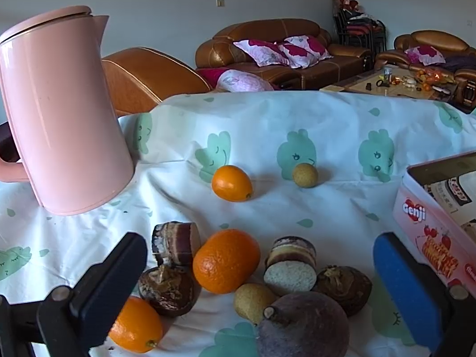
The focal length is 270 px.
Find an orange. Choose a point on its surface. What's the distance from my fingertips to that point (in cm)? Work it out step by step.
Where the fingertips would meet: at (258, 228), depth ~ 13.1 cm
Orange: at (228, 257), depth ~ 15.7 cm
Ahead = object depth - fingertip depth = 15.7 - 13.1 = 2.6 cm
Right of the fingertips ~ -1.8 cm
Down from the fingertips ~ 2.6 cm
Distance = sqrt(ahead**2 + right**2 + down**2) = sqrt(2.6**2 + (-1.8)**2 + 2.6**2) = 4.1 cm
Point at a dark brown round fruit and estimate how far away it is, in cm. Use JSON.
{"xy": [302, 332], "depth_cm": 10.4}
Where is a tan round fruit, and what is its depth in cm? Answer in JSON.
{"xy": [305, 175], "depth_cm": 26.9}
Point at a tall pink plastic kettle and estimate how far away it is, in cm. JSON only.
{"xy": [77, 163], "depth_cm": 24.2}
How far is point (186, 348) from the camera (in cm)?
13.3
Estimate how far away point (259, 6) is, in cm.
292.6
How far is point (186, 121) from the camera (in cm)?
33.1
